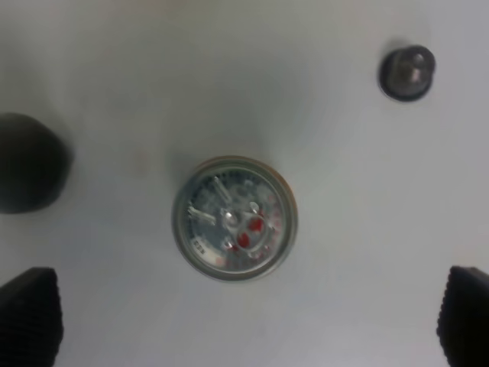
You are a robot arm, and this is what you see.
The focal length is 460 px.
1. Depth of the small dark knob at (406,73) from the viewer, in cm? Format: JSON
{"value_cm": 30.1}
2. In the wrist-mounted camera's picture, how far above or below the tool's aim does the small dark knob at (406,73) appear, in cm? Format: JSON Positive means up.
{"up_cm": 2.3}
3. Which way should I jog the tool to line it up with the small dark knob at (406,73), left or right? Format: JSON
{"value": "right"}
